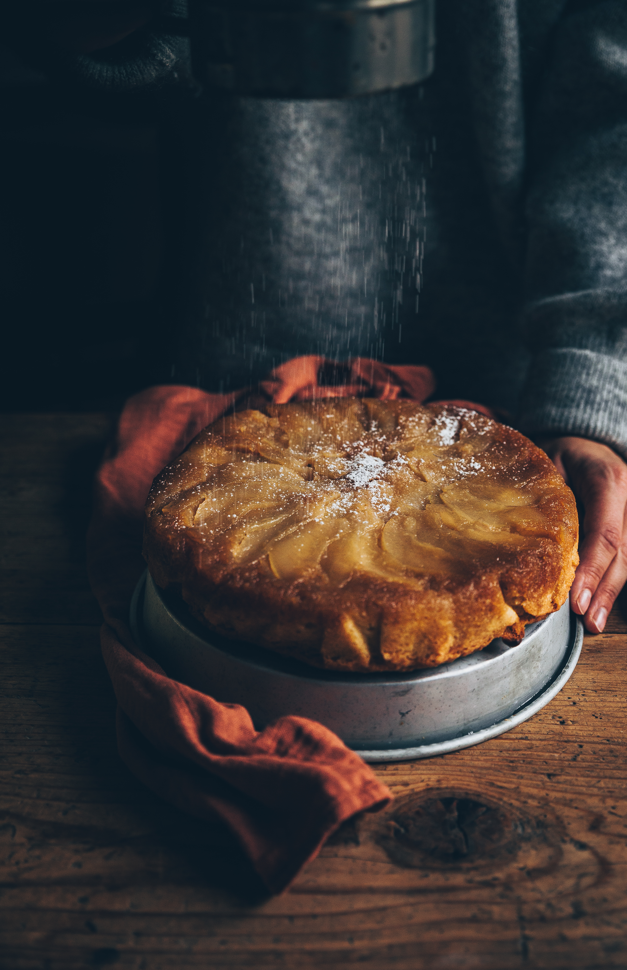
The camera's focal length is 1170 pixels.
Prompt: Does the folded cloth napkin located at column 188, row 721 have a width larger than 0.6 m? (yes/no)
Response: no

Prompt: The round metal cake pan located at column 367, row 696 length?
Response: 0.218 m

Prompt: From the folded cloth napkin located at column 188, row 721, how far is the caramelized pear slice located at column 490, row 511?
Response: 0.209 m

